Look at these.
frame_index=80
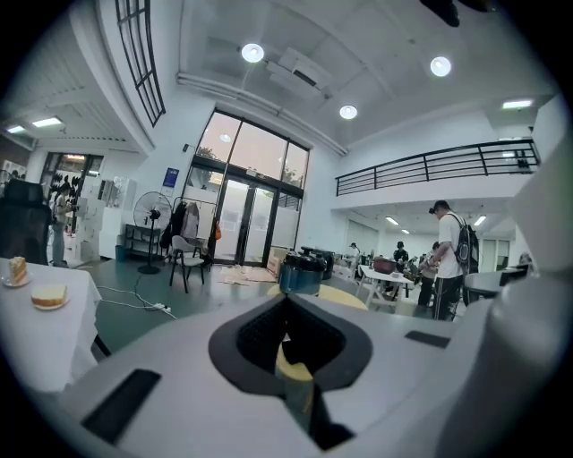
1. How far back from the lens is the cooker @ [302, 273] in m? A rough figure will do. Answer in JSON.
{"answer_m": 0.7}
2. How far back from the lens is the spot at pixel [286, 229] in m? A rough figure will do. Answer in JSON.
{"answer_m": 4.4}
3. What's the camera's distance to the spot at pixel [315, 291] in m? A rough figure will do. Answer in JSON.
{"answer_m": 0.7}
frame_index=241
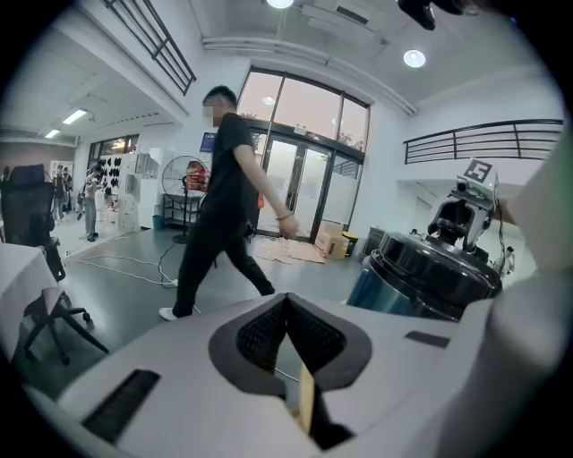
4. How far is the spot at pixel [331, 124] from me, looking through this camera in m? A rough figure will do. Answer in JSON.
{"answer_m": 2.9}
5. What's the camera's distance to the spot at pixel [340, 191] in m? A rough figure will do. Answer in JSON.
{"answer_m": 3.4}
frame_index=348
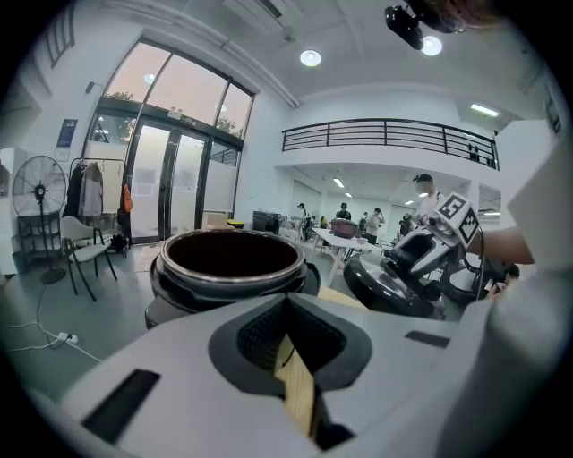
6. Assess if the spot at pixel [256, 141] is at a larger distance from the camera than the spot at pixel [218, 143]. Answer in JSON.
{"answer": true}
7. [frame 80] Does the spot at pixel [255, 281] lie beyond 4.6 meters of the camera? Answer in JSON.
{"answer": false}
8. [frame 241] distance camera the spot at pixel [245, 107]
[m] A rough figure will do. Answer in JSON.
{"answer_m": 2.6}
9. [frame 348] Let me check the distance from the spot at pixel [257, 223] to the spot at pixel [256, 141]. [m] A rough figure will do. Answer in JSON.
{"answer_m": 2.4}
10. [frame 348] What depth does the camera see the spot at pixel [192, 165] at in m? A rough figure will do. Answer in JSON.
{"answer_m": 2.5}
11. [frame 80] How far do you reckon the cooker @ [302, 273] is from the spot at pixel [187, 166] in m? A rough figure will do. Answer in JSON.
{"answer_m": 3.7}
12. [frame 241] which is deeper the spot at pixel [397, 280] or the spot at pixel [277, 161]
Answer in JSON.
{"answer": "spot at pixel [277, 161]"}
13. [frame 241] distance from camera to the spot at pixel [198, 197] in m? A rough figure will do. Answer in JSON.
{"answer_m": 2.5}
